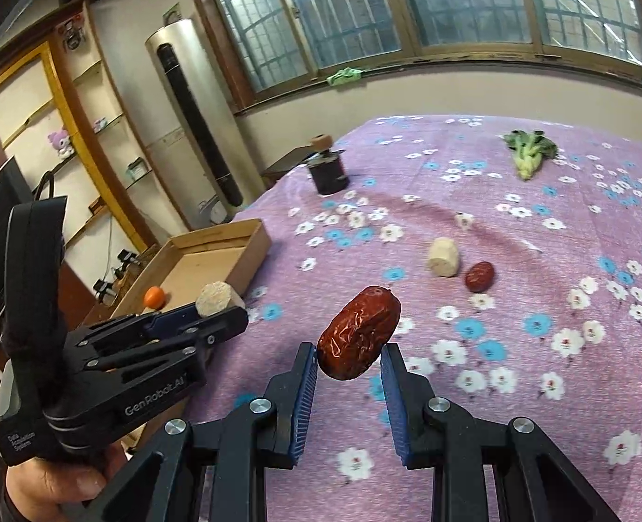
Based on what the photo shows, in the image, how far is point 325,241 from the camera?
1.166 ft

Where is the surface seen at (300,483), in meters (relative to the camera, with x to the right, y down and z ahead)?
(-0.017, 0.148, 0.151)

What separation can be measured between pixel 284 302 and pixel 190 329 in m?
0.151

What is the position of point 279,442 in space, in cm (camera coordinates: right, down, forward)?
(-1.2, 4.9, 6.7)

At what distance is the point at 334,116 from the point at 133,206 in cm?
147.6

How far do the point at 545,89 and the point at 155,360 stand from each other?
1383 mm

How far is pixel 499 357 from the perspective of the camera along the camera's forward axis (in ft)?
0.556

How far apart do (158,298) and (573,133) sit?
799mm

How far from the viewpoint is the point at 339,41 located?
4.471 feet

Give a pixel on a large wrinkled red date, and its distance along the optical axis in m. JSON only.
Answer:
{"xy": [359, 331], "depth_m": 0.116}

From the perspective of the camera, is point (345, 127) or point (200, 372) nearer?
point (200, 372)

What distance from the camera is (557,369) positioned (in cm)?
14.0

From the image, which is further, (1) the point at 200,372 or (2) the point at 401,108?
(2) the point at 401,108

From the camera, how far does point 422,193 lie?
36.2cm

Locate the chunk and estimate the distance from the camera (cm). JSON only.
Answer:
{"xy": [218, 298], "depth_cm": 19.2}

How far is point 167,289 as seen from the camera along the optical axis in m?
0.390

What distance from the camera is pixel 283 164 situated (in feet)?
5.385

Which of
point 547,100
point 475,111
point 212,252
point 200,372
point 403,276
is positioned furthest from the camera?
point 475,111

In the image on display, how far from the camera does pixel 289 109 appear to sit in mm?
1658
